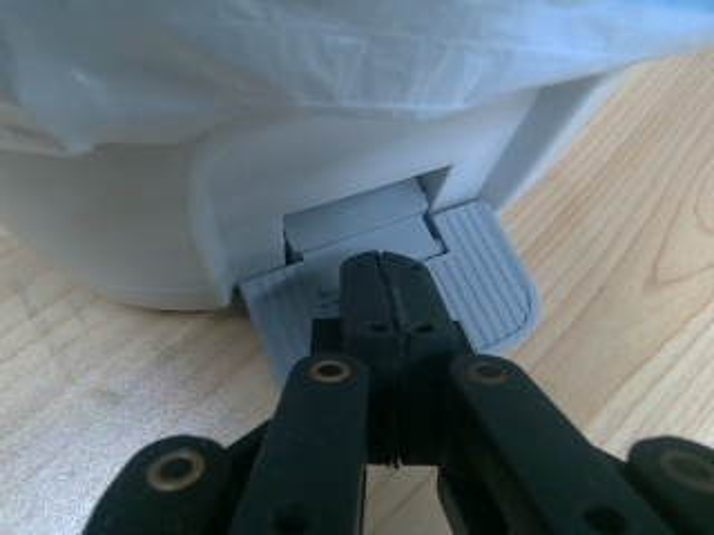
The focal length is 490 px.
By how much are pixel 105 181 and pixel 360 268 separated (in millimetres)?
49

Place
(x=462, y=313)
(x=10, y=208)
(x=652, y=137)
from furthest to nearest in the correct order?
1. (x=652, y=137)
2. (x=462, y=313)
3. (x=10, y=208)

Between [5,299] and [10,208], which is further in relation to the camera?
[5,299]

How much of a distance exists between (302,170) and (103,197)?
0.102 feet

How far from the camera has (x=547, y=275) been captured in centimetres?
14.1

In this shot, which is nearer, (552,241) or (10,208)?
(10,208)

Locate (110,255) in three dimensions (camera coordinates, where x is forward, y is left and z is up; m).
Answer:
(0.087, 0.045, 0.002)

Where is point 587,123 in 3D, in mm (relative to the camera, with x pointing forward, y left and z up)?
(170, -79, 49)

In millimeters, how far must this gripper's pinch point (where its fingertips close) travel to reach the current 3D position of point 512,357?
43

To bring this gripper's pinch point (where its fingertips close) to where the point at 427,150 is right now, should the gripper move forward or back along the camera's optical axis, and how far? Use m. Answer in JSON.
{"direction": "back", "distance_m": 0.018}

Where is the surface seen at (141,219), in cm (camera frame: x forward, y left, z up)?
(7.6, 3.5, 0.8)

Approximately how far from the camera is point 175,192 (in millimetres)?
72

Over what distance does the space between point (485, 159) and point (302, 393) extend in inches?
2.86

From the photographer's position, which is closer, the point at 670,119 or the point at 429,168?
the point at 429,168

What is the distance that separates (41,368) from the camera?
0.112 meters

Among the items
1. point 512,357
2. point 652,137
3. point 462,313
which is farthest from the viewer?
point 652,137

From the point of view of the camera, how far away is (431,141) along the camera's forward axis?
93 mm

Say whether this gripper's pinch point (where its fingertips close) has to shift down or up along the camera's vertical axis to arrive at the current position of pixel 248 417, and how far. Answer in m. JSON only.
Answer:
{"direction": "down", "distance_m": 0.028}

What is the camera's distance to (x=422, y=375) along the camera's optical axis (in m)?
0.078

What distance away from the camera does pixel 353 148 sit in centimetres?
8.2

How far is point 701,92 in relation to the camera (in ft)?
0.602

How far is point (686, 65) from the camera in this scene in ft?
0.621

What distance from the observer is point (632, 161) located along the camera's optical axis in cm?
16.4

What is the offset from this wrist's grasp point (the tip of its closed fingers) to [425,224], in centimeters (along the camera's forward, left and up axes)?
(-0.2, -1.2, 1.7)

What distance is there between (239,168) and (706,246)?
0.147m

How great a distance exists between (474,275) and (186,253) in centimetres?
6.0
